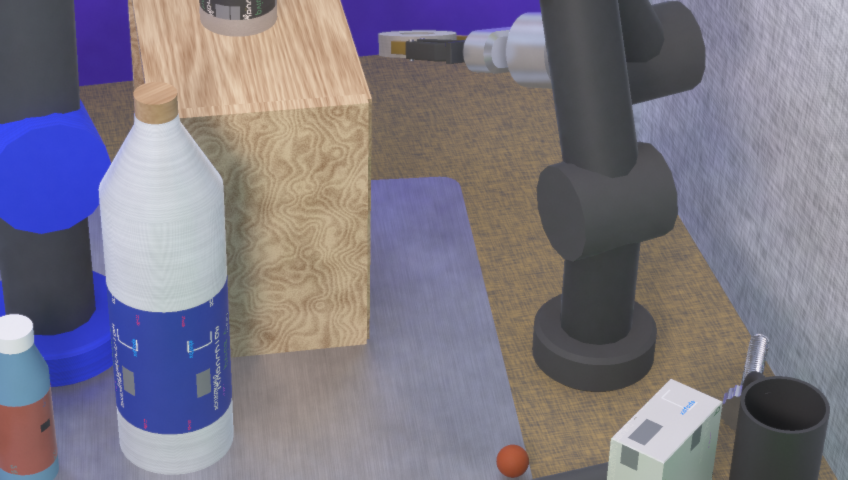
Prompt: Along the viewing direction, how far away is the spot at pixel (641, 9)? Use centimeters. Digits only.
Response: 162

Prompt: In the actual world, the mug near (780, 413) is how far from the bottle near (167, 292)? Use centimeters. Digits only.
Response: 47

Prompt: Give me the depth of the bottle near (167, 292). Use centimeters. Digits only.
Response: 146

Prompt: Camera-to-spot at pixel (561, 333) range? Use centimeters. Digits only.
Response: 166

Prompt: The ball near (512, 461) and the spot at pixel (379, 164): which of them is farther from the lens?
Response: spot at pixel (379, 164)

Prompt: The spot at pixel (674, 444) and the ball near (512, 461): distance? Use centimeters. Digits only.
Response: 15

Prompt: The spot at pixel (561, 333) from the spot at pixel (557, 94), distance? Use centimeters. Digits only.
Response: 21

